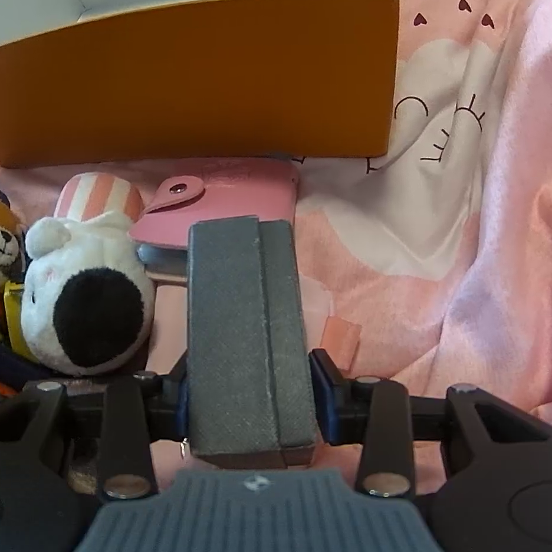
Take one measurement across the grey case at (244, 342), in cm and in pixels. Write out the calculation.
Actual size ≈ 3.1 cm
Edges: (188, 343), (306, 342)
Apparent size = √((306 − 188)² + (343 − 342)²) = 118 px
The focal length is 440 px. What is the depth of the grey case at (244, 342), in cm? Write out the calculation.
Distance from the camera = focal length × actual size / apparent size = 440 × 3.1 / 118 = 11.6 cm
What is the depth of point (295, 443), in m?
0.10
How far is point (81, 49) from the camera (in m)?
0.20
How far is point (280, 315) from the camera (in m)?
0.12
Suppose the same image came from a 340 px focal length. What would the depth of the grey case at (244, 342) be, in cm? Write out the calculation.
Distance from the camera = focal length × actual size / apparent size = 340 × 3.1 / 118 = 8.9 cm
